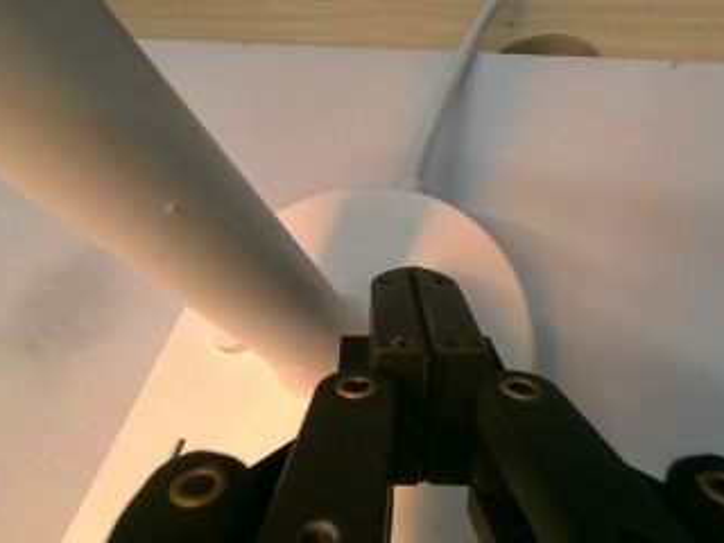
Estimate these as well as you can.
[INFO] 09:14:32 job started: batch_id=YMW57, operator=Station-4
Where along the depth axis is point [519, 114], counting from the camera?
176 mm

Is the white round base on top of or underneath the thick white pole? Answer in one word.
Underneath

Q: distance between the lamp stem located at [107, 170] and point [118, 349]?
153 mm

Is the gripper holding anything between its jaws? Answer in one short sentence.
No, its jaws are closed with nothing visible between them.

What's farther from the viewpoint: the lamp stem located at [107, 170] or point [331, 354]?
point [331, 354]

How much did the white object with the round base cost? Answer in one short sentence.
I can't tell its price from the photo.

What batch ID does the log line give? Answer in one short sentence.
The batch ID is YMW57.

